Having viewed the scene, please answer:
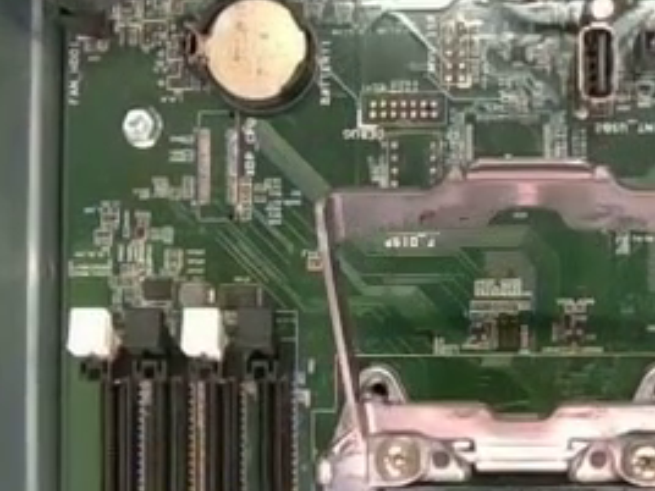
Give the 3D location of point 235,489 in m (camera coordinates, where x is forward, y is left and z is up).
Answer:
(0.190, 0.017, -0.047)

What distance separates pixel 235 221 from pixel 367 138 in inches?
1.20

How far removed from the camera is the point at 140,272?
0.198 meters

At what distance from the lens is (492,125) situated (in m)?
0.188

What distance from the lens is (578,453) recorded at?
176mm

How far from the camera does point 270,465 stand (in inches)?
7.46

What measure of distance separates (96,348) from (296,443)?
0.041 m

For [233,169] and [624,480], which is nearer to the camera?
[624,480]

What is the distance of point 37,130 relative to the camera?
7.76 inches

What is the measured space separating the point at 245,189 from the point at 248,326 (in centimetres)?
3.1

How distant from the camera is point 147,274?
19.8 centimetres

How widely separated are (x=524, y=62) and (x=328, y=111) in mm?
40

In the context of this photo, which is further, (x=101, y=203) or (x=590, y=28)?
(x=101, y=203)

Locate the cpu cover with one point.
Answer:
[529, 203]

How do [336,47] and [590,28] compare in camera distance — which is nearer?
[590,28]

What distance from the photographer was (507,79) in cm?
18.8

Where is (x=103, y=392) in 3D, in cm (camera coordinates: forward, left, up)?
(19.4, 4.2, -2.8)

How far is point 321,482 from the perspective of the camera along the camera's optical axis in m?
0.187
